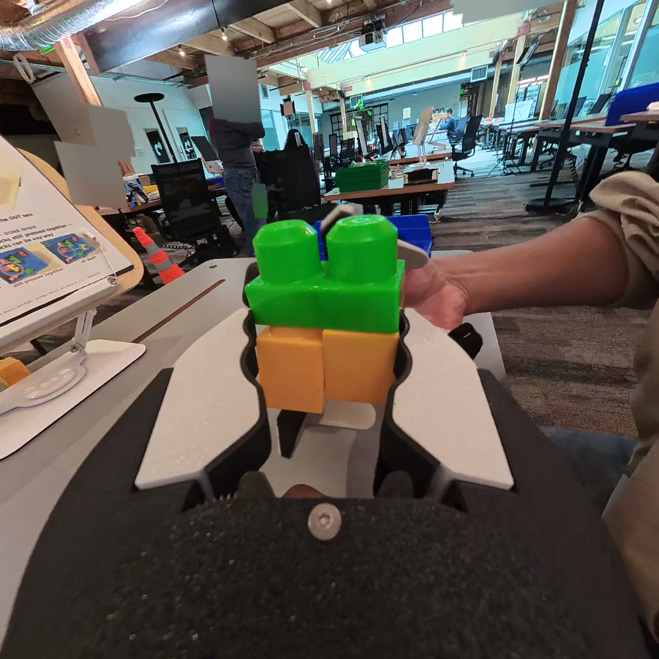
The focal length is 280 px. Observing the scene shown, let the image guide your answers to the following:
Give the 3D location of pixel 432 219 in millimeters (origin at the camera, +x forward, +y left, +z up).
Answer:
(3388, -1268, 1348)

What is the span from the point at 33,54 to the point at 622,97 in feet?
25.983

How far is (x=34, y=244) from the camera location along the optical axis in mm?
354

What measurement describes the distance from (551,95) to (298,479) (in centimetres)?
726.1

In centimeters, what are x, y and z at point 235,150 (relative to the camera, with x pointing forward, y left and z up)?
(215.8, 73.5, 139.7)

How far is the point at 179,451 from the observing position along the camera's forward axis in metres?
0.065

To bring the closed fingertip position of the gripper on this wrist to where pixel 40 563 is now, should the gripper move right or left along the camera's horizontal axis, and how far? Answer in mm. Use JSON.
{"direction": "left", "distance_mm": 48}

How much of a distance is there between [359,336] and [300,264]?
0.037 m

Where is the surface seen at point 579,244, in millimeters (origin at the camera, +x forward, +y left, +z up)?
(295, -267, 91)

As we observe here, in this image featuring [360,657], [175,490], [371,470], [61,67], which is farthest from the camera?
[61,67]

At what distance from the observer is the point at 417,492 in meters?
0.070

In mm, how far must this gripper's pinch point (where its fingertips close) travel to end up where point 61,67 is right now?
8256

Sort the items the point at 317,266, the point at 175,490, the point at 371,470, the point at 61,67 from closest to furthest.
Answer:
the point at 175,490
the point at 317,266
the point at 371,470
the point at 61,67

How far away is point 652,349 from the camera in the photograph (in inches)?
9.87

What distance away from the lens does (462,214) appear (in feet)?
11.337

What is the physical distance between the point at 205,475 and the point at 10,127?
27.480 feet

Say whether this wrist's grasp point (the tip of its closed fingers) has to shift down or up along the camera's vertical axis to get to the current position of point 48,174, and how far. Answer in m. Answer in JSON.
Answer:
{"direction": "up", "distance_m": 0.214}

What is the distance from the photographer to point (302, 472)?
25.6cm

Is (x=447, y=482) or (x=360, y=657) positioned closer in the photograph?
(x=360, y=657)

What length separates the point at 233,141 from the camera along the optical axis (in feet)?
6.937

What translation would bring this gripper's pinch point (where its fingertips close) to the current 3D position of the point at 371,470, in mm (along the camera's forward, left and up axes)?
(105, -39, -136)

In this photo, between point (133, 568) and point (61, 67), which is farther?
point (61, 67)

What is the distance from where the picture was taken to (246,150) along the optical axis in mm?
2209

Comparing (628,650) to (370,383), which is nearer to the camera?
(628,650)

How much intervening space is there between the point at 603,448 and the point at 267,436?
49.6 centimetres

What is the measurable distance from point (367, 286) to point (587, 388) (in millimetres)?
1488

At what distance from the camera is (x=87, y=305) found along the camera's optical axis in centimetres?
37.1
